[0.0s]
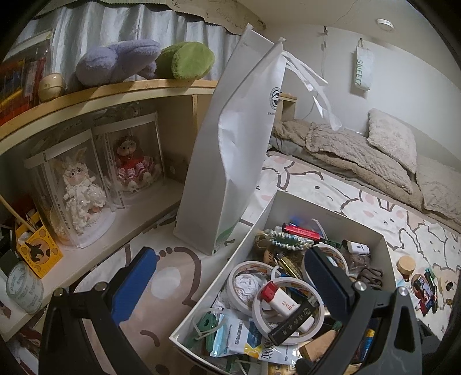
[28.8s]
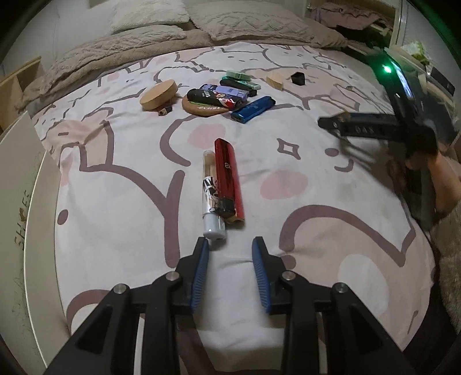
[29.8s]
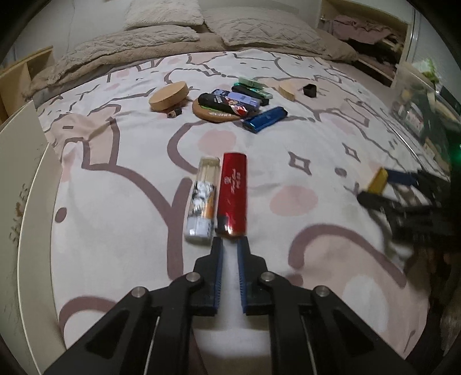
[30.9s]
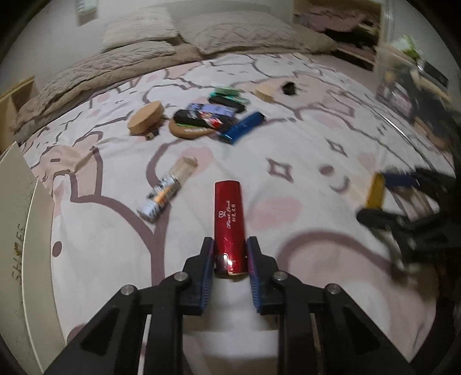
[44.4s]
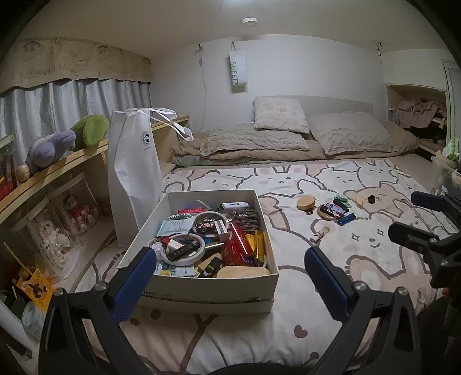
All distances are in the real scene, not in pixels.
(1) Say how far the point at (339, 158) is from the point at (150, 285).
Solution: 114.9 centimeters
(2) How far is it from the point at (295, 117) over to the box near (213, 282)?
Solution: 117.0 centimeters
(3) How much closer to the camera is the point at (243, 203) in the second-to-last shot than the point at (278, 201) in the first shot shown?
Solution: 19.4 centimeters
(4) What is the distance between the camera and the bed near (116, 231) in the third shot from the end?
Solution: 12.2 centimeters
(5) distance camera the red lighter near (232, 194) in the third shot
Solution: 13.6 centimeters
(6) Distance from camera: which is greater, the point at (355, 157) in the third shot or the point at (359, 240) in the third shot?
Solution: the point at (355, 157) in the third shot
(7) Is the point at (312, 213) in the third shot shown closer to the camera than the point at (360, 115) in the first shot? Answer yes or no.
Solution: yes
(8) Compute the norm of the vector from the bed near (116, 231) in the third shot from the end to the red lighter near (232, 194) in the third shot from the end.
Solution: 10.1 centimeters
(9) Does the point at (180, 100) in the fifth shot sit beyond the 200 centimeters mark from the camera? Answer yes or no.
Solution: no
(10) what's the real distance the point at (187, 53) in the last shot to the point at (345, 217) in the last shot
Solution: 154.4 centimeters
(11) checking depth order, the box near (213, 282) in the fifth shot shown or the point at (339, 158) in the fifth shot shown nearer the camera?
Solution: the box near (213, 282) in the fifth shot shown
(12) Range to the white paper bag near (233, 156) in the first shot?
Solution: 23.8 centimeters
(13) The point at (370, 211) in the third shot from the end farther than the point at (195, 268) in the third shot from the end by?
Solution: 5.3 centimeters
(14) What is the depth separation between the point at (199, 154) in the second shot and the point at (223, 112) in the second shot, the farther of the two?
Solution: 3.8 centimeters
